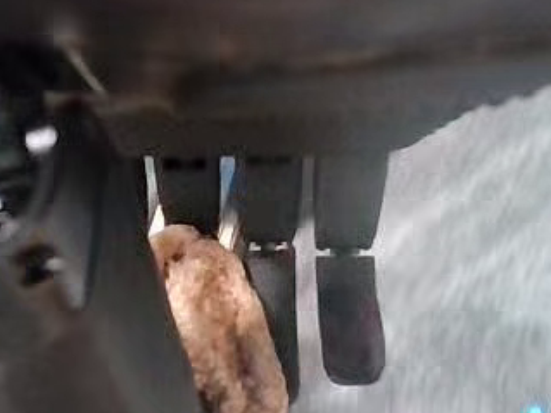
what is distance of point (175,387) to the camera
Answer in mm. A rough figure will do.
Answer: 76 millimeters
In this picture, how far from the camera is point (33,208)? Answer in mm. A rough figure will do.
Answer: 54 millimeters
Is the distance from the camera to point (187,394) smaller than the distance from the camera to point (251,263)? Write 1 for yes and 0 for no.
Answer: 1
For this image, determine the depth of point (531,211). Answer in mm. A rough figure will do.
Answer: 488 millimeters
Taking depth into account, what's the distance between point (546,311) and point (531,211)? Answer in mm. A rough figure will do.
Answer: 91 millimeters
